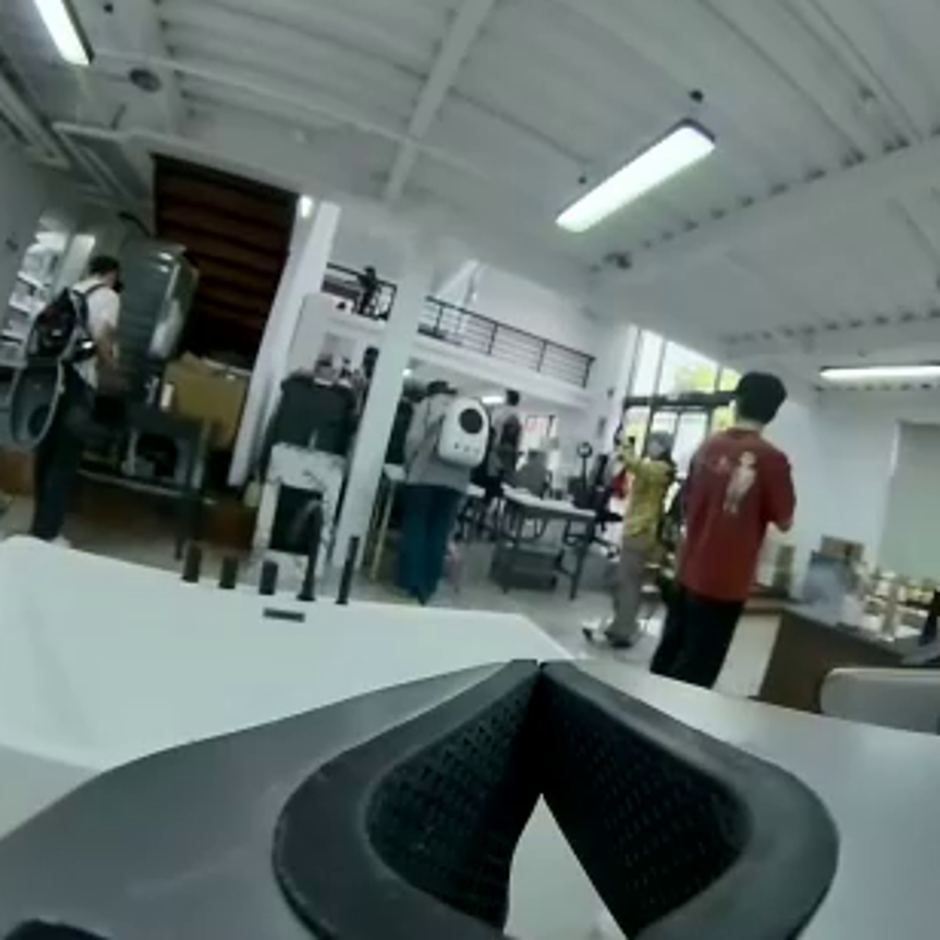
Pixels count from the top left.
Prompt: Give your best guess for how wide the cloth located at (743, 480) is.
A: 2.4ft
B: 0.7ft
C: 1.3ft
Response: C

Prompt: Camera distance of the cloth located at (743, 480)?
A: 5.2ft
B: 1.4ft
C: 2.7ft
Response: A

